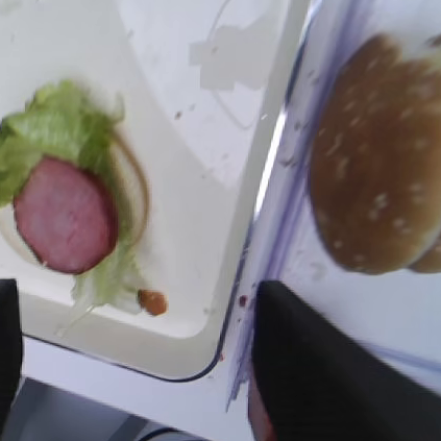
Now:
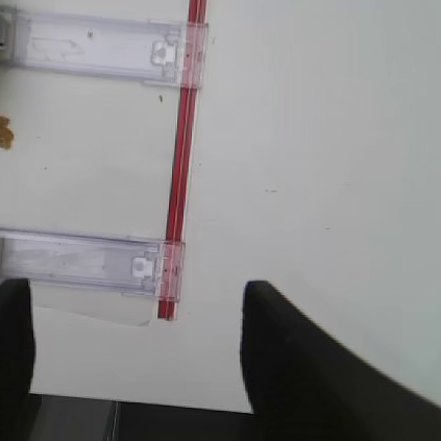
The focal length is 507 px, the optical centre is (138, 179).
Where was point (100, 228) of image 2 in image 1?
out of view
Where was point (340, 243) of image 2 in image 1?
out of view
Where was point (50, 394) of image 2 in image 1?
out of view
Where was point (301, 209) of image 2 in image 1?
out of view
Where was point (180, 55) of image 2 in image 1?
out of view
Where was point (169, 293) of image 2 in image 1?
out of view
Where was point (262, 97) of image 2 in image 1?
out of view
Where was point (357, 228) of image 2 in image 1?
out of view
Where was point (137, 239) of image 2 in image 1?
out of view
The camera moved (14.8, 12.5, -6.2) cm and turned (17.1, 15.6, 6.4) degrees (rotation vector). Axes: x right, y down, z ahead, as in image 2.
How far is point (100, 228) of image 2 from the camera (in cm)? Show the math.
Match in image 1: out of view, so can't triangulate
Estimated depth ≈ 32.2 cm
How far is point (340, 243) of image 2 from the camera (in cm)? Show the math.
Match in image 1: out of view, so can't triangulate
Estimated depth ≈ 32.6 cm
